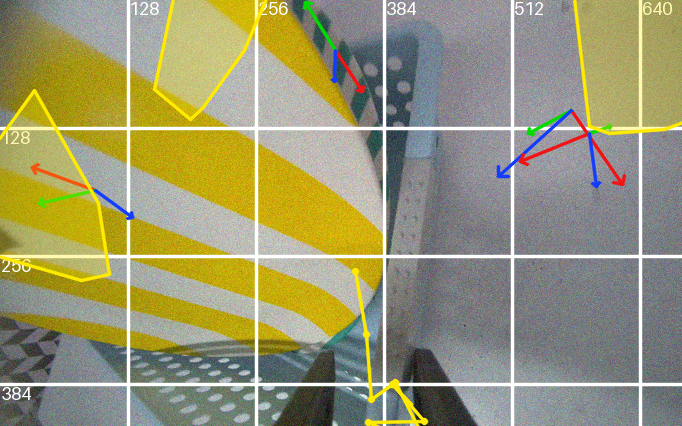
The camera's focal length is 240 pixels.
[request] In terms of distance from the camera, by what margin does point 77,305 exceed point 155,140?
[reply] 5.6 cm
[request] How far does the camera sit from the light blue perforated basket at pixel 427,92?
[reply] 10.0 cm
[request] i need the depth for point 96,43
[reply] 6.4 cm
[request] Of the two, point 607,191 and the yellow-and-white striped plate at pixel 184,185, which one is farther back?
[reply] point 607,191
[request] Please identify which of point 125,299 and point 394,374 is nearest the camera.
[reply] point 394,374
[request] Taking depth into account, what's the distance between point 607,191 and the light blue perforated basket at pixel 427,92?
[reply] 12.5 cm
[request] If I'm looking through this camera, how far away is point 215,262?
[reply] 12.1 cm
